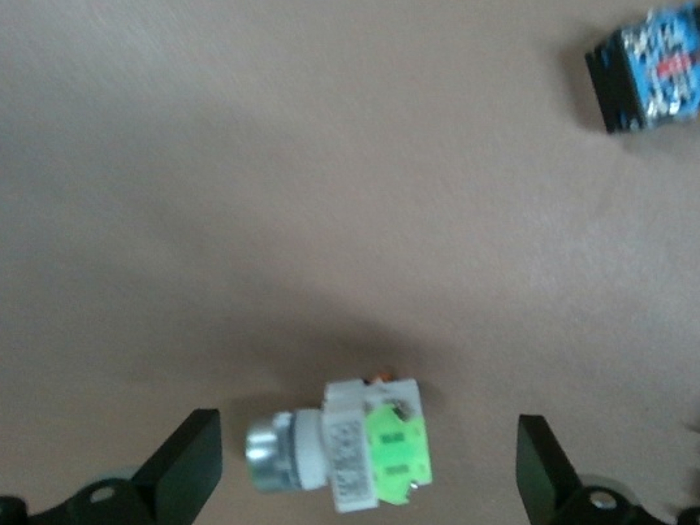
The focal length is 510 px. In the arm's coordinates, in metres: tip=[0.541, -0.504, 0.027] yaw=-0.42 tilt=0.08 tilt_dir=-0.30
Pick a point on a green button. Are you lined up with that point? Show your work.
Green button: pixel (358, 456)
Going straight down, the gripper lands at: (370, 443)
Gap right in the picture ≈ -0.004 m
Gap up in the picture ≈ -0.004 m
Picture right, in the arm's axes = (cos(yaw), sin(yaw)) = (cos(-0.42), sin(-0.42)) = (0.913, -0.408)
Picture up, in the arm's axes = (-sin(yaw), cos(yaw)) = (0.408, 0.913)
Move = gap right × picture right + gap up × picture up = -0.004 × (0.913, -0.408) + (-0.004) × (0.408, 0.913) = (-0.005, -0.002) m
New position = tip + move = (0.541, -0.504) + (-0.005, -0.002) = (0.536, -0.506) m
Distance to move = √((-0.005)² + (-0.002)²) = 0.005 m
Lined up (within 0.02 m)? 0.005 < 0.02, so yes
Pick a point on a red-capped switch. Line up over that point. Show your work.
Red-capped switch: pixel (690, 47)
Going straight down, the gripper lands at: (370, 443)
Gap right in the picture ≈ 0.103 m
Gap up in the picture ≈ 0.125 m
Picture right, in the arm's axes = (cos(yaw), sin(yaw)) = (cos(-0.42), sin(-0.42)) = (0.913, -0.408)
Picture up, in the arm's axes = (-sin(yaw), cos(yaw)) = (0.408, 0.913)
Move = gap right × picture right + gap up × picture up = 0.103 × (0.913, -0.408) + 0.125 × (0.408, 0.913) = (0.145, 0.072) m
New position = tip + move = (0.541, -0.504) + (0.145, 0.072) = (0.686, -0.432) m
Distance to move = √(0.145² + 0.072²) = 0.162 m
Already lined up (within 0.02 m)? 0.162 ≥ 0.02, so no
